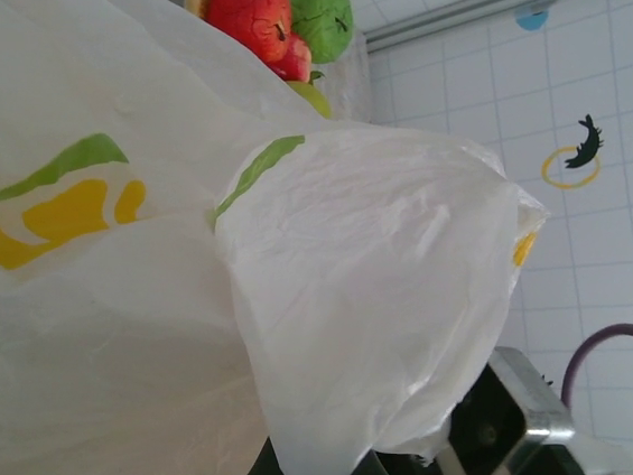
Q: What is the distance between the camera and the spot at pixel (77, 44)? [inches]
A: 8.6
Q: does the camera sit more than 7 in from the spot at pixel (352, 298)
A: No.
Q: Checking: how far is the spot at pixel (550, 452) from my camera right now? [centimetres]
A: 14.8
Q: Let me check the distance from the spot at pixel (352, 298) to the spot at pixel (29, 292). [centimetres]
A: 14.6
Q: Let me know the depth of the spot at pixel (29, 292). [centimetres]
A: 17.6
